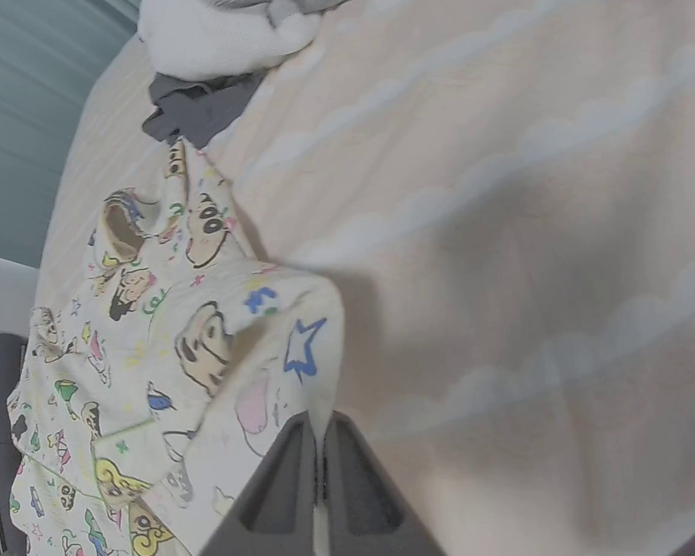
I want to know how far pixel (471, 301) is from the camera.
0.112m.

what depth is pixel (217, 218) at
0.163m.

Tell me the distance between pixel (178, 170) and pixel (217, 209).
0.084m.

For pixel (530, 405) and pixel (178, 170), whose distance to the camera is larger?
Pixel (178, 170).

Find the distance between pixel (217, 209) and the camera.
0.168m.

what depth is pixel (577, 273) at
0.097m.

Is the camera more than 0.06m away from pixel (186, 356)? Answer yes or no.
Yes.

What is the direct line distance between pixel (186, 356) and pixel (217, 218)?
0.077m.

